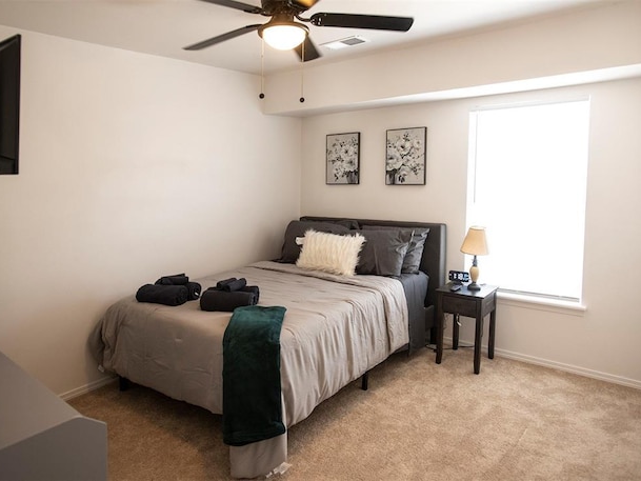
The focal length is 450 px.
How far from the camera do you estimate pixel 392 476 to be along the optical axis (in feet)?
7.55

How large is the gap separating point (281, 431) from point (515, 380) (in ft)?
6.59

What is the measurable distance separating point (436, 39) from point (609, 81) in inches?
49.9

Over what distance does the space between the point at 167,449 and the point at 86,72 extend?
255 centimetres

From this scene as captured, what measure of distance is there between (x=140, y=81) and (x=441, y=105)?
8.26ft

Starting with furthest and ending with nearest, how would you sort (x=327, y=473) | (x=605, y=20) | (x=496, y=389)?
(x=496, y=389) > (x=605, y=20) > (x=327, y=473)

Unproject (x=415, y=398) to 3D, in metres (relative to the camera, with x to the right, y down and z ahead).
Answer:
(0.66, 1.09, 3.14)

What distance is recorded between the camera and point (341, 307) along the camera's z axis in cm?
298

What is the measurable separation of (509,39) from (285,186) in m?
2.62

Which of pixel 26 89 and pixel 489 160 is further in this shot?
pixel 489 160

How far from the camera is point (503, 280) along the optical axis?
12.9 ft

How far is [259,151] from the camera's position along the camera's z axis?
4.58 metres

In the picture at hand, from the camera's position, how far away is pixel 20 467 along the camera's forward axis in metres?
1.28

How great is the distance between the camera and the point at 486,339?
3.95 m

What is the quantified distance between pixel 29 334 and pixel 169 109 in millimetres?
1952

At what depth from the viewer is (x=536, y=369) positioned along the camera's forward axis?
3.59 meters

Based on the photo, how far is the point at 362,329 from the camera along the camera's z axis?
3099 mm

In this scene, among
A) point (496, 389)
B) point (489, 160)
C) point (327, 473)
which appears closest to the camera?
point (327, 473)

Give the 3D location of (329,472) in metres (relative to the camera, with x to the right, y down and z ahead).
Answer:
(0.05, 1.19, 2.34)

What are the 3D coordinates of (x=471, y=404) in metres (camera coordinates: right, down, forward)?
(1.01, 1.10, 3.04)

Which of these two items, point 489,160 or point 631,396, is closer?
point 631,396

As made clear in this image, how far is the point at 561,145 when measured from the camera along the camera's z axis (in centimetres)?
360

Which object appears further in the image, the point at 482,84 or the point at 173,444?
the point at 482,84
